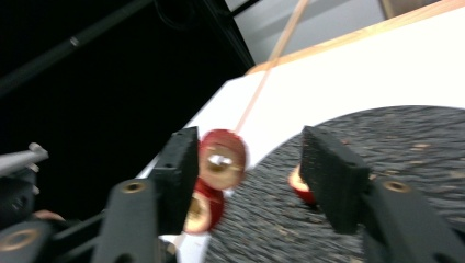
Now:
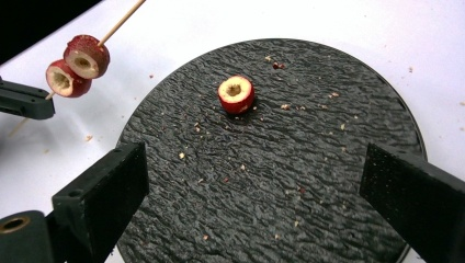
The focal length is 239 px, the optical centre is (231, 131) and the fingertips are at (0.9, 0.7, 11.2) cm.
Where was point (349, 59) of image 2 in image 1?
[412, 109]
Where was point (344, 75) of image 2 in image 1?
[419, 123]
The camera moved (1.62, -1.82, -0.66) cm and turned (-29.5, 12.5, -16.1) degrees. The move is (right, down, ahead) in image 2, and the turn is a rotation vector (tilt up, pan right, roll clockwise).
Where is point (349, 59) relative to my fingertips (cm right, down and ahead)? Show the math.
In image 1: (412, 109)
Lens distortion: small
Corrected for the turn = (412, 109) rotated by (29.5, -12.5, 16.1) degrees = (374, 30)
Disparity in y = 30 − 59 = -29 px
Pixels from centre = 30 − 131 = -101 px
Depth = (focal length × move down − pixels from centre × move ahead) / disparity = (239 × (-1.82) − (-101) × (-0.66)) / (-29) = (-434.98 − 66.66) / (-29) = -501.64 / (-29) = 17.3 cm
Right of the camera = (x − centre x) × depth / focal length = (349 − 231) × 17.3 / 239 = 8.5 cm
Down from the camera = (y − centre y) × depth / focal length = (59 − 131) × 17.3 / 239 = -5.2 cm
From the fingertips = (right, down, depth) − fingertips = (8.5, -5.2, 17.3) − (0.9, 0.7, 11.2) = (7.6, -5.9, 6.1) cm
Is that point where the fingertips would close? no
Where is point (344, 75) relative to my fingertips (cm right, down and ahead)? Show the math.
In image 1: (419, 123)
Lens distortion: small
Corrected for the turn = (419, 123) rotated by (29.5, -12.5, 16.1) degrees = (371, 46)
Disparity in y = 46 − 75 = -29 px
Pixels from centre = 46 − 131 = -85 px
Depth = (focal length × move down − pixels from centre × move ahead) / disparity = (239 × (-1.82) − (-85) × (-0.66)) / (-29) = (-434.98 − 56.1) / (-29) = -491.08 / (-29) = 16.9 cm
Right of the camera = (x − centre x) × depth / focal length = (344 − 231) × 16.9 / 239 = 8.0 cm
Down from the camera = (y − centre y) × depth / focal length = (75 − 131) × 16.9 / 239 = -4.0 cm
From the fingertips = (right, down, depth) − fingertips = (8.0, -4.0, 16.9) − (0.9, 0.7, 11.2) = (7.1, -4.7, 5.7) cm
Is that point where the fingertips would close? no
